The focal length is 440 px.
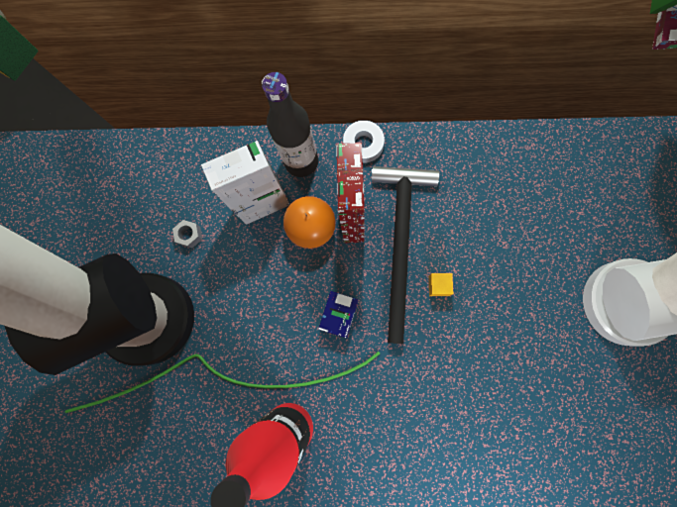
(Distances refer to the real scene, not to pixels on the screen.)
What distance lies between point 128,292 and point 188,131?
351 millimetres

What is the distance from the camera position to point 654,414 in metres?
0.641

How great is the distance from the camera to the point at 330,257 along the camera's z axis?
0.719 metres

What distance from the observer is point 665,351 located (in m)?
0.658

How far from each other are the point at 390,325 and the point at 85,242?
52.4cm

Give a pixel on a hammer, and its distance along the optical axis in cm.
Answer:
(401,238), 69.2 cm

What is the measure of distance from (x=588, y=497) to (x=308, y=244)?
559 mm

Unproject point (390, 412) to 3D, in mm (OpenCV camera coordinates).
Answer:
(80, 244, 666)

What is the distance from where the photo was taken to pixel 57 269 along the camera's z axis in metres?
0.462

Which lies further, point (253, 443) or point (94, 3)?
point (94, 3)

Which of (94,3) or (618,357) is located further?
(94,3)

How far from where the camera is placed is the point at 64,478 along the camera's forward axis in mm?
676

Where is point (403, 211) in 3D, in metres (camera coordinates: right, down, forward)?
(0.107, -0.069, 0.701)

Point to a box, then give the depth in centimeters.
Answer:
[246,182], 59.3 centimeters

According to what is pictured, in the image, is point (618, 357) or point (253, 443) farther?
point (618, 357)

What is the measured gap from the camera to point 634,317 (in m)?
0.568

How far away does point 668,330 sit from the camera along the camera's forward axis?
1.808ft

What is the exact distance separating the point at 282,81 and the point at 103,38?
62.1 centimetres

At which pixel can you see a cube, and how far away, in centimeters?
[440,284], 66.7 centimeters

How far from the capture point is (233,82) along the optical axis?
107.4 centimetres
